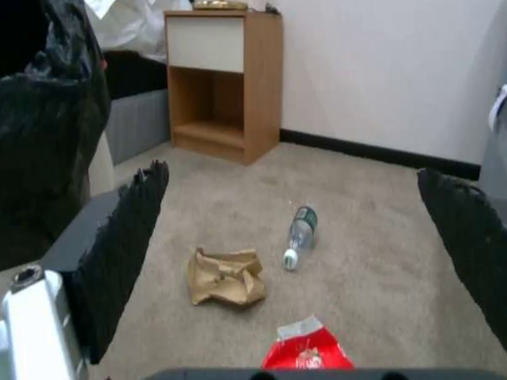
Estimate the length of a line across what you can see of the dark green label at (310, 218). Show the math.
Real size ~ 5.4 cm
Edge pixels: (298, 211), (317, 222)
Apparent size = sqrt((317 - 298)**2 + (222 - 211)**2) = 22 px
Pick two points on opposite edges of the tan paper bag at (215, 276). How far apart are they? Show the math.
Real size ~ 15.2 cm
Edge pixels: (187, 276), (258, 277)
Apparent size = sqrt((258 - 187)**2 + (277 - 276)**2) = 71 px
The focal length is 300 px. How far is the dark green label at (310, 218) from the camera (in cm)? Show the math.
Depth = focal length * real size / apparent size = 300 * 5.4 / 22 = 73.6 cm
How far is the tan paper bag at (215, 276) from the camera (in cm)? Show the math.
Depth = focal length * real size / apparent size = 300 * 15.2 / 71 = 64.2 cm
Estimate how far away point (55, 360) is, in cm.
5.5
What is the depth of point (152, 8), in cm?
126.9
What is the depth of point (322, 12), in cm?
126.6
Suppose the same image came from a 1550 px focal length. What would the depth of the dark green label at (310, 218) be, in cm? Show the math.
Depth = focal length * real size / apparent size = 1550 * 5.4 / 22 = 380.5 cm
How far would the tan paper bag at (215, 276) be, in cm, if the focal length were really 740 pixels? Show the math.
Depth = focal length * real size / apparent size = 740 * 15.2 / 71 = 158.4 cm
